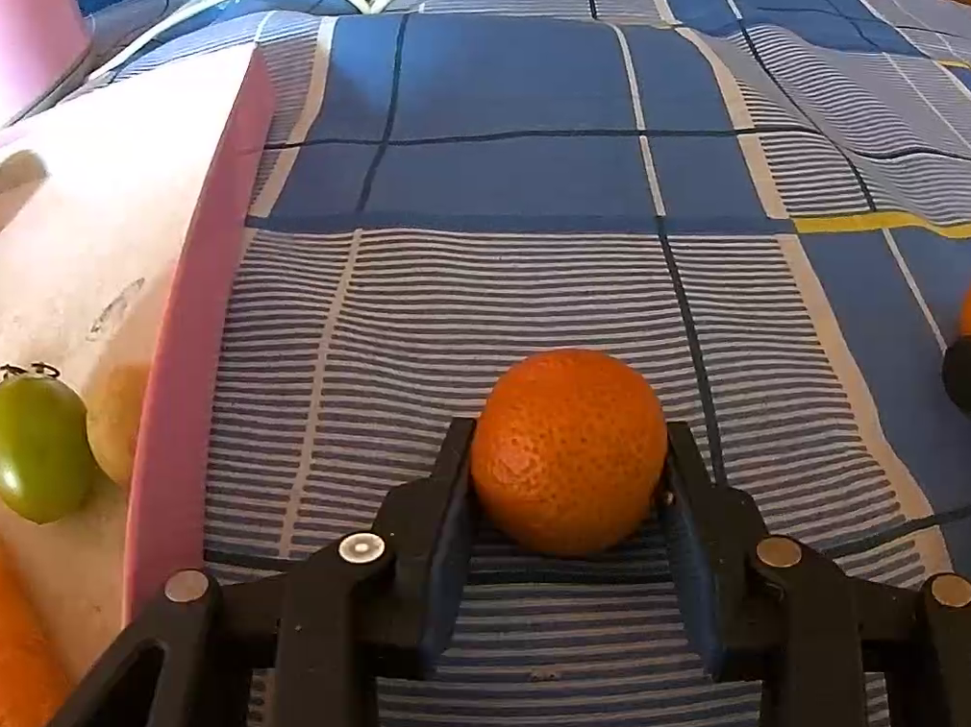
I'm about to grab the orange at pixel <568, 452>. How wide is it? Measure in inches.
Just about 1.3 in.
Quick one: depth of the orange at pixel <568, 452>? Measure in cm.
Close to 9.4 cm.
